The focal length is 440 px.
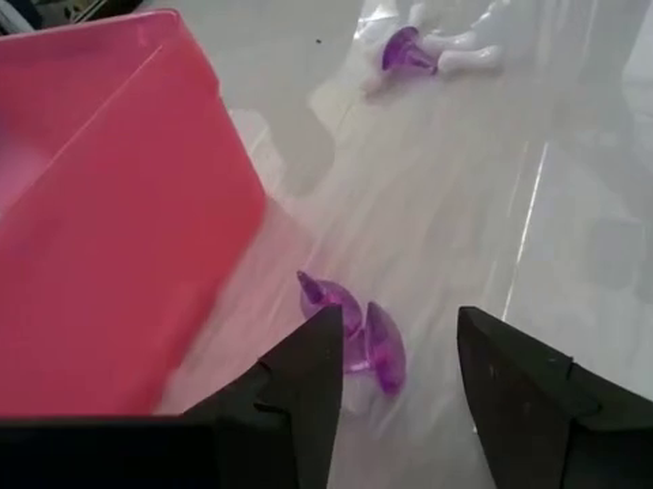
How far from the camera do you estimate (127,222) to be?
0.114m

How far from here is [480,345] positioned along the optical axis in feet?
0.284

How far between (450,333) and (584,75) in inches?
4.09

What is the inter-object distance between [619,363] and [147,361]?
0.121 meters

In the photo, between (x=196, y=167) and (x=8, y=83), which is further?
(x=8, y=83)

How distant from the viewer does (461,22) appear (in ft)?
0.622

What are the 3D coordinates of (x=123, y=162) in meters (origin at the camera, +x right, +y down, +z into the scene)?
(-0.049, -0.020, 0.111)

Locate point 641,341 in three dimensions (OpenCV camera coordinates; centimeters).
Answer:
(7.0, 2.2, 9.1)

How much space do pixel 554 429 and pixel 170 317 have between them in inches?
4.20

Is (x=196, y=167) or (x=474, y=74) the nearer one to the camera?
(x=196, y=167)

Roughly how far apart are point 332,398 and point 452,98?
123 mm

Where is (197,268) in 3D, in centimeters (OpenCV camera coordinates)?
(-3.9, 0.7, 13.9)

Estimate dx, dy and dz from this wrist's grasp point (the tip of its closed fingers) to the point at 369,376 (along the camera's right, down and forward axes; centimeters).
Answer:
(-0.8, 1.4, 0.3)

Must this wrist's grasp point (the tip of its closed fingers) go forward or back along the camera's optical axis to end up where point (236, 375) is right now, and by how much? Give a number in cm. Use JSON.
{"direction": "forward", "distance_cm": 2.1}

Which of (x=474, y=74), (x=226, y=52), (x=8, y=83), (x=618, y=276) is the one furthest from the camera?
(x=226, y=52)

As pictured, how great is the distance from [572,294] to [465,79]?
9.8 centimetres

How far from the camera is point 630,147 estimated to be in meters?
0.120

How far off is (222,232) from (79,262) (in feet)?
0.154

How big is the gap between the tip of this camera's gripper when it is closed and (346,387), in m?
0.022

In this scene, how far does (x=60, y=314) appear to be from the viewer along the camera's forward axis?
0.104 m

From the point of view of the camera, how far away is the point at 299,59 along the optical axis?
0.223 metres

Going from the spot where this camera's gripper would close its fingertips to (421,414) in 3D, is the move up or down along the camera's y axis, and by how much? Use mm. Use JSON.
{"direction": "down", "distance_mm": 20}

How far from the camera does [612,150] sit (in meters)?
0.122

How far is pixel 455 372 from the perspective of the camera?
10.4 cm

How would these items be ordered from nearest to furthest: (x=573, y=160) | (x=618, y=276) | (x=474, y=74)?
(x=618, y=276), (x=573, y=160), (x=474, y=74)

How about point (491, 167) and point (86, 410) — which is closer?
point (86, 410)

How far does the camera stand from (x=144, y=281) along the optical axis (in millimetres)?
123
